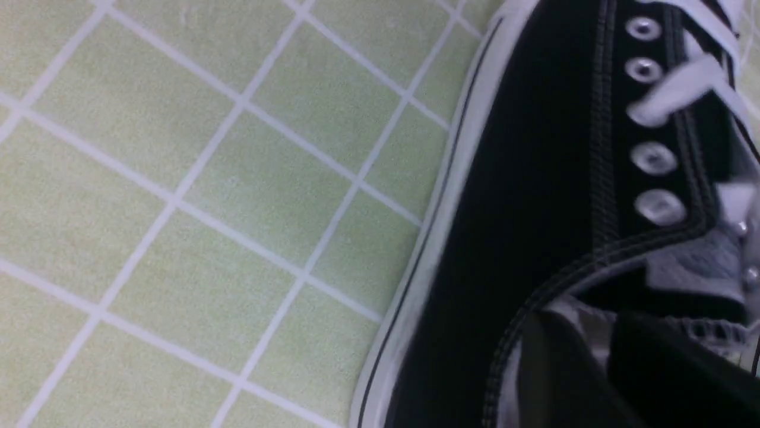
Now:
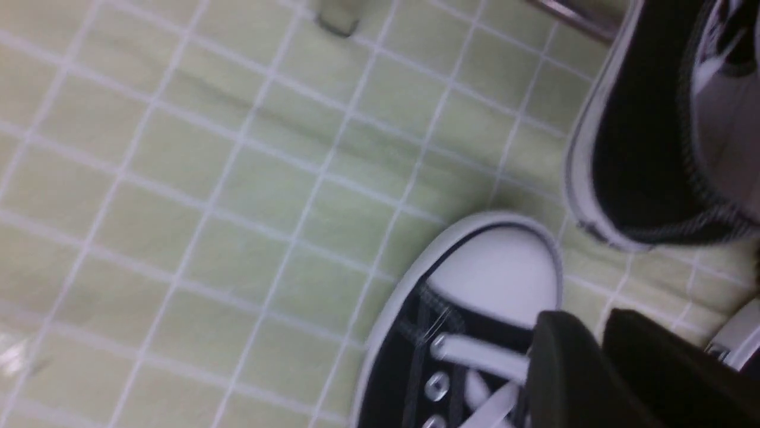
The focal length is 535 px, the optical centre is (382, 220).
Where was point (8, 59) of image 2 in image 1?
out of view
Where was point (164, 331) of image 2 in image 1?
out of view
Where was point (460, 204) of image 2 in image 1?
out of view
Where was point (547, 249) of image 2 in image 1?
out of view
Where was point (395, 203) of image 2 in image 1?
out of view
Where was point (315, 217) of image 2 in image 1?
out of view
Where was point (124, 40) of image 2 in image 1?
out of view
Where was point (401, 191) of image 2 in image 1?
out of view
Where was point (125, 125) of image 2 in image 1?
out of view
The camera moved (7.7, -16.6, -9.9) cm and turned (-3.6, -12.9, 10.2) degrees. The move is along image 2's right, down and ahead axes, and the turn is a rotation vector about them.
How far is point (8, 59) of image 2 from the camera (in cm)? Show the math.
In image 1: out of view, so can't triangulate
Depth ~ 27.5 cm
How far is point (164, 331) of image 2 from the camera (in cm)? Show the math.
In image 1: out of view, so can't triangulate
Depth ~ 28.0 cm
